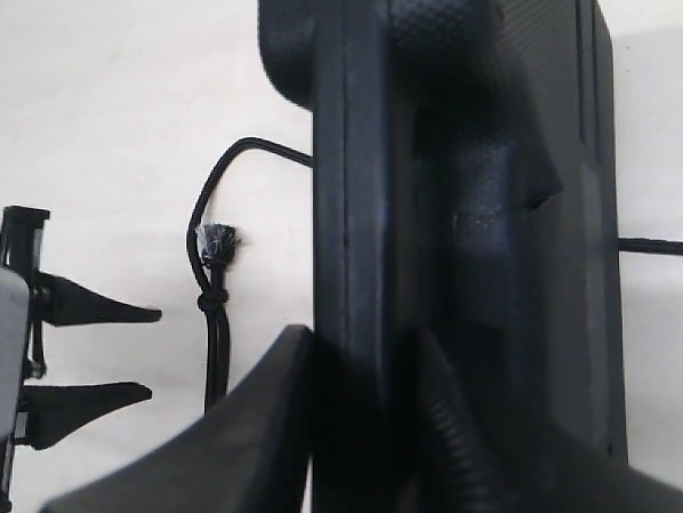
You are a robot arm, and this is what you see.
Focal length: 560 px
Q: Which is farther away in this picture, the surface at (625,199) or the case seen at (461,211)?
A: the surface at (625,199)
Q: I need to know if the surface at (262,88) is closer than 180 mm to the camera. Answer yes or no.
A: no
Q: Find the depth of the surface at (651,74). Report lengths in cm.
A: around 27.8 cm
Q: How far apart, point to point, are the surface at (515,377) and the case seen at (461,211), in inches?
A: around 1.5 in
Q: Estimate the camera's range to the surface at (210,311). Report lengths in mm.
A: around 401 mm
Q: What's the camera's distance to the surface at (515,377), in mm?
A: around 129 mm
